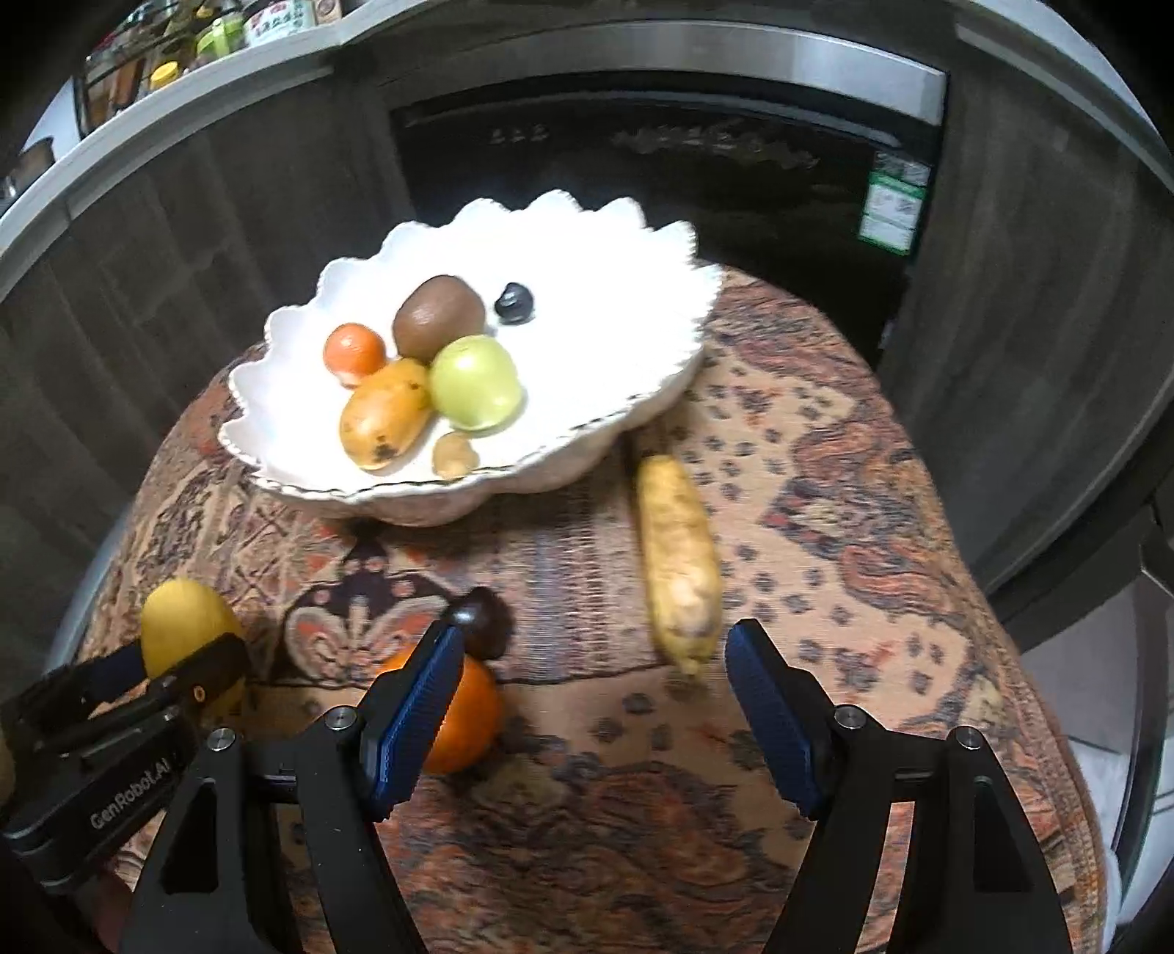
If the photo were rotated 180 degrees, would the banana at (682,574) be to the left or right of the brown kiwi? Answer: left
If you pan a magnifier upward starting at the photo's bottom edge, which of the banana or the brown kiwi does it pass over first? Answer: the banana
